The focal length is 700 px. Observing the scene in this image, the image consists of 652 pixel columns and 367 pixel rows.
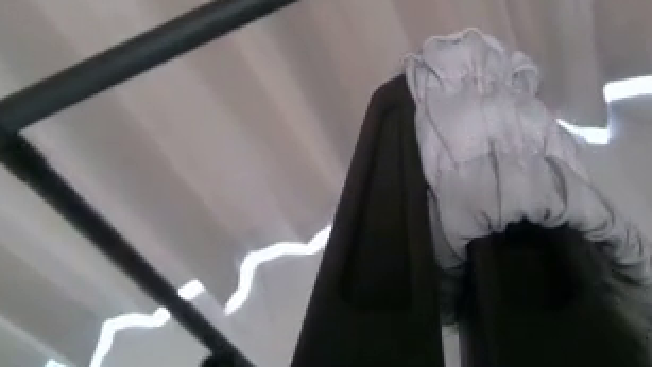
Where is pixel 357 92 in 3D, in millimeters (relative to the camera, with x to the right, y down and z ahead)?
(69, -189, 1401)

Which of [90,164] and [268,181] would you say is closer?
[90,164]

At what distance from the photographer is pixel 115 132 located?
1327mm

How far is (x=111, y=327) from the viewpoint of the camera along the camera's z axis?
5.824 feet

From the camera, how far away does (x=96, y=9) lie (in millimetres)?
1135

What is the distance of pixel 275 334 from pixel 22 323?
0.56m

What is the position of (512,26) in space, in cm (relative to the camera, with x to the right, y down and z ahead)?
(38.9, -32.5, 137.9)

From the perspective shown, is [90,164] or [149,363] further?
[149,363]

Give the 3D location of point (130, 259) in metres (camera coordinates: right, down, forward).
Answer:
(-0.170, 0.066, 0.630)

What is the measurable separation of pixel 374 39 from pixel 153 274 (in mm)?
806

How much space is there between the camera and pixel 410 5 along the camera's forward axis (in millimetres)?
1289

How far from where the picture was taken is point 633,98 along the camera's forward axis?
1.65 m

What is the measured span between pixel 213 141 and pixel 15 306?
59.1cm

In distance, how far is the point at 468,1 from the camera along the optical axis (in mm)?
1319

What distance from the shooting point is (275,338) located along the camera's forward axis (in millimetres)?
1625

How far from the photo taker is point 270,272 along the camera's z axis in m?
1.73

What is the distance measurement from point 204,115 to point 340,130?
28.7cm

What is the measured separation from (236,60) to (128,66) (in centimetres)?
82.6

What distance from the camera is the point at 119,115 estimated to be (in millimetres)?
1305

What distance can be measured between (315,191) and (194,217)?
275 mm
